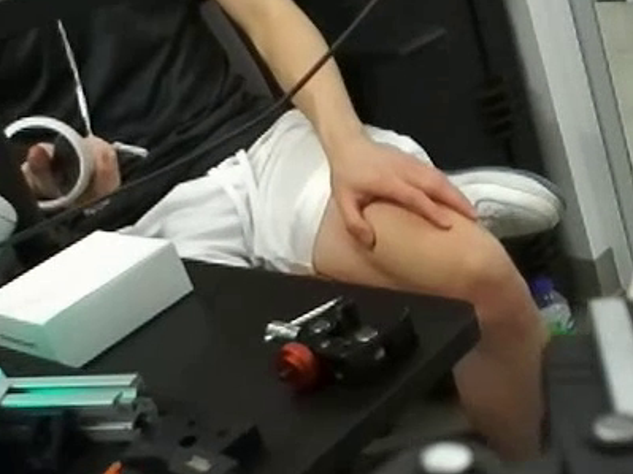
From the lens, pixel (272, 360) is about 66.1cm away.
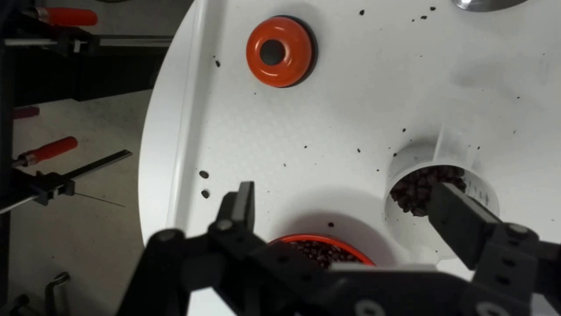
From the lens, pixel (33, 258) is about 181.3cm away.
